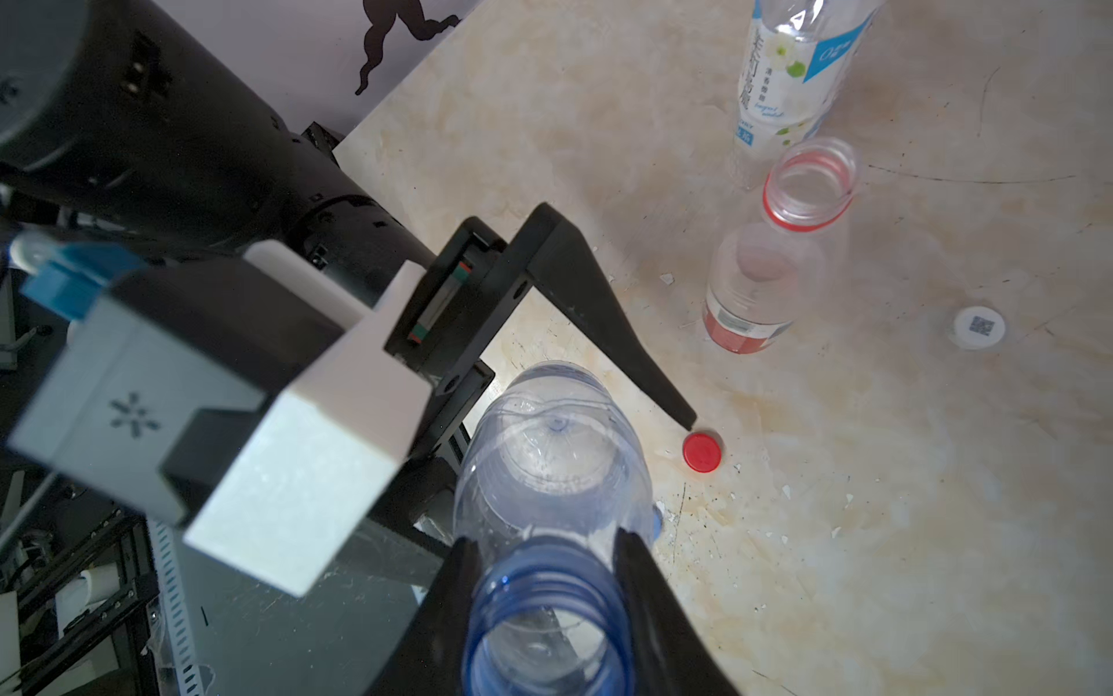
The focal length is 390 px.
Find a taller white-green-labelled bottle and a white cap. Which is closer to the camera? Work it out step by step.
Taller white-green-labelled bottle: pixel (806, 35), depth: about 21.2 cm
White cap: pixel (975, 329), depth: about 29.2 cm
Depths: 21.2 < 29.2
Answer: taller white-green-labelled bottle
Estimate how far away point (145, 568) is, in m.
0.558
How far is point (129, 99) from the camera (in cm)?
9.2
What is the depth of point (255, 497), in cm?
5.5
